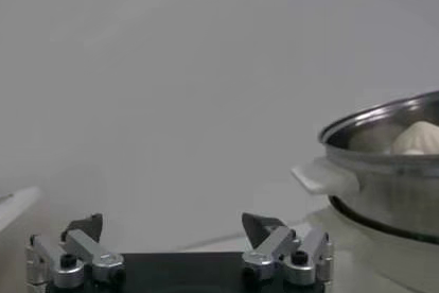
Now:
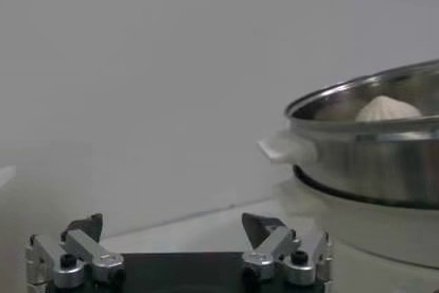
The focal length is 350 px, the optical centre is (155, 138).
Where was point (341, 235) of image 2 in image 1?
[388, 271]
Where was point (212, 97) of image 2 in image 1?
[237, 118]
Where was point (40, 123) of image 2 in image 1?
[64, 144]
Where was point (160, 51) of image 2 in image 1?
[185, 72]
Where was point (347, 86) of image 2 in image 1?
[384, 109]
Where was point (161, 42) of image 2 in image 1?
[186, 64]
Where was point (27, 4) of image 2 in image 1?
[53, 27]
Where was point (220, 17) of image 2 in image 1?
[245, 38]
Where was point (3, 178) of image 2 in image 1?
[28, 201]
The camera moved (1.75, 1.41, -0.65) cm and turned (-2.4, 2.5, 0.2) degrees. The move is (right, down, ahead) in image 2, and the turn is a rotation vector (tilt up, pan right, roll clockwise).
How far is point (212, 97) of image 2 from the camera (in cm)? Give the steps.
Match in image 1: (237, 118)
Lens distortion: small
Corrected for the turn = (237, 118) rotated by (2.4, -2.5, -0.2) degrees = (221, 103)
Disparity in x = 221 - 212 = 9 px, too small to triangulate
Depth by eye ≈ 67.6 cm
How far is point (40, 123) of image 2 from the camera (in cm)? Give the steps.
Match in image 1: (64, 144)
Lens distortion: small
Corrected for the turn = (64, 144) rotated by (2.4, -2.5, -0.2) degrees = (47, 130)
Disparity in x = 47 - 40 = 7 px, too small to triangulate
Depth by eye ≈ 70.1 cm
